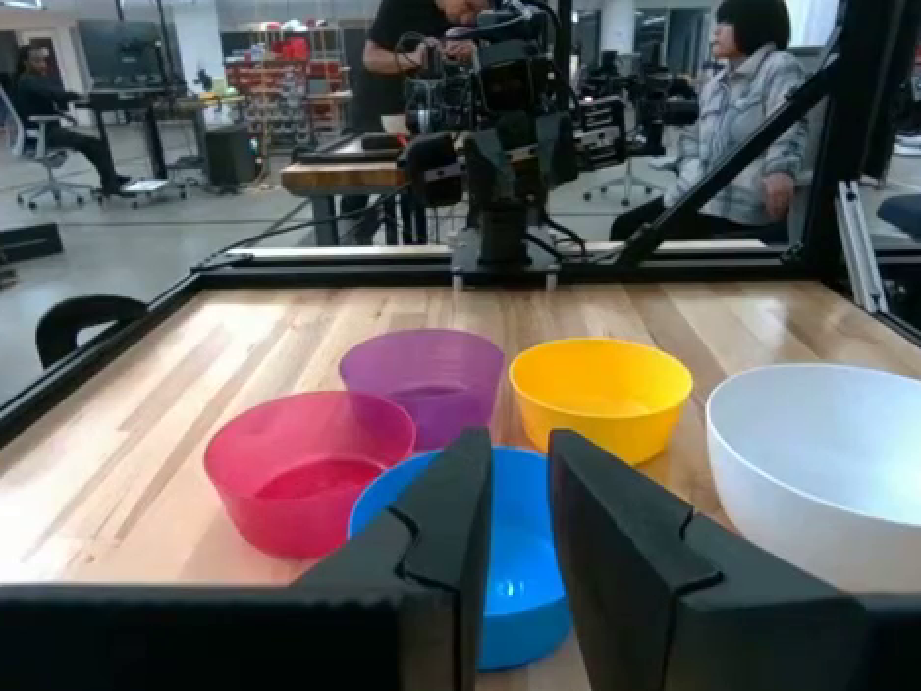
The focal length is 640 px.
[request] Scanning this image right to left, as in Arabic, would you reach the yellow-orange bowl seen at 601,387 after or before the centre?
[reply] Before.
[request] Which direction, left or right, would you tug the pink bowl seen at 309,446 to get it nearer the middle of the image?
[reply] Right.
